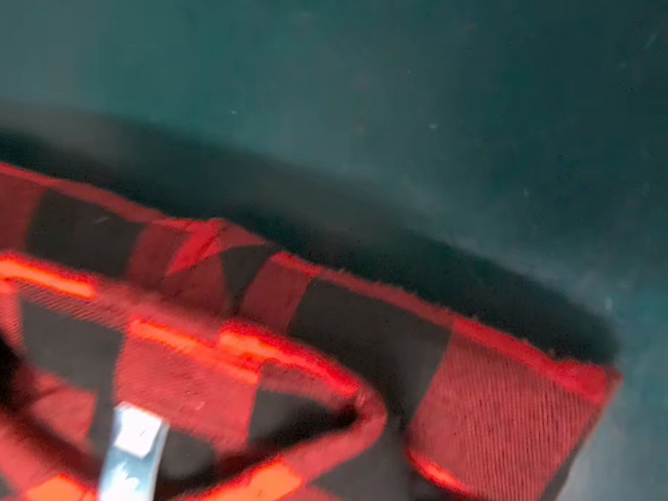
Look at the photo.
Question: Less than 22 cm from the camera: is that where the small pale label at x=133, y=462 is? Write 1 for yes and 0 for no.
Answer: 1

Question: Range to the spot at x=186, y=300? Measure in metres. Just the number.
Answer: 0.140

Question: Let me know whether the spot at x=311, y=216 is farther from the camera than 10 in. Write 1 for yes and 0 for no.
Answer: 0

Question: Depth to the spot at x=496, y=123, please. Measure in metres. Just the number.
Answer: 0.142

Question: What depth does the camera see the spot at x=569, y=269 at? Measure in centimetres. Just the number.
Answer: 14.4

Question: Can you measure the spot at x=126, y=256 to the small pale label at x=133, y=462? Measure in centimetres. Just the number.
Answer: 6.2

